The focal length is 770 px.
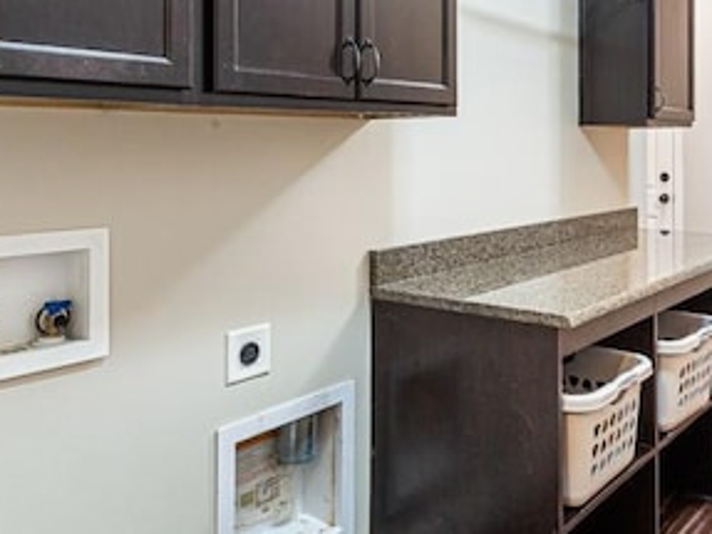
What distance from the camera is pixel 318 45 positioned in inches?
58.5

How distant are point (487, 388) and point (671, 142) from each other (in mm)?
3353

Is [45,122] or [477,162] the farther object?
[477,162]

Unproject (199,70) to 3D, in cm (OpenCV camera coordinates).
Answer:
(-26, -33, 131)

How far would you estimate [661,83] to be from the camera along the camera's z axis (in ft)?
9.50

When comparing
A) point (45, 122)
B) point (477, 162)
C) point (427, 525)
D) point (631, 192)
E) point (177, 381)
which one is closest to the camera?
point (45, 122)

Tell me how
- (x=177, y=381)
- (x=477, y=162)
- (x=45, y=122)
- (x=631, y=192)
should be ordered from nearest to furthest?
(x=45, y=122)
(x=177, y=381)
(x=477, y=162)
(x=631, y=192)

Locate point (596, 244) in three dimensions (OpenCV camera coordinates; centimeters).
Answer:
(95, -9, 296)

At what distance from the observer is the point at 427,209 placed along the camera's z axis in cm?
234

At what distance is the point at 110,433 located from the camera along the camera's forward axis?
5.42ft

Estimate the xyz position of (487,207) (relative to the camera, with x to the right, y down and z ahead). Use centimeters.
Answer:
(45, -20, 258)

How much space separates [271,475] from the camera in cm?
212

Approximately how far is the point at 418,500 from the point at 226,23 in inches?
53.0

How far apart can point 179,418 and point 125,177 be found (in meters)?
0.53

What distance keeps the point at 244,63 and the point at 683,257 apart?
1.89m

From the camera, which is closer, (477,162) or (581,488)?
(581,488)

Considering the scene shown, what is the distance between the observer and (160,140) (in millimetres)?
1640

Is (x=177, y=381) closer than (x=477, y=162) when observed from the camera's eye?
Yes

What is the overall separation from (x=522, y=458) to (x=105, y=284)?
3.33 feet

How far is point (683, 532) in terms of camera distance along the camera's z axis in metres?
2.55

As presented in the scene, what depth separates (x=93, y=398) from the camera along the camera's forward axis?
162 cm

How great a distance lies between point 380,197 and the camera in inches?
85.4

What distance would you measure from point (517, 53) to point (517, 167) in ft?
1.35
